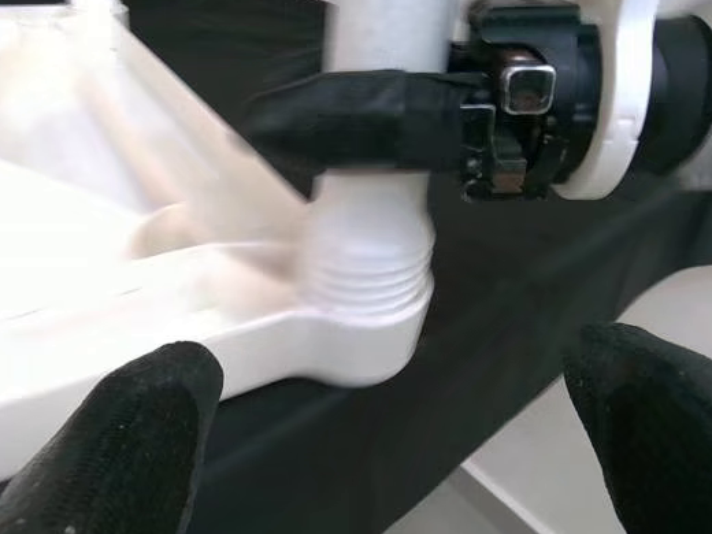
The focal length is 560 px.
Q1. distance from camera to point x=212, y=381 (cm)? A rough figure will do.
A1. 9 centimeters

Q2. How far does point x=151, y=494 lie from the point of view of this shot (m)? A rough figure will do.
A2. 0.07 meters

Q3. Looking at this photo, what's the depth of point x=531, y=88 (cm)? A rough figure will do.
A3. 15 centimeters

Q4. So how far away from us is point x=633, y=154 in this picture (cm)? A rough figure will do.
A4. 16 centimeters

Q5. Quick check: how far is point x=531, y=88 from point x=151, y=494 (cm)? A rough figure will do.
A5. 13 centimeters

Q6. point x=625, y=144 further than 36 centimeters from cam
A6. no

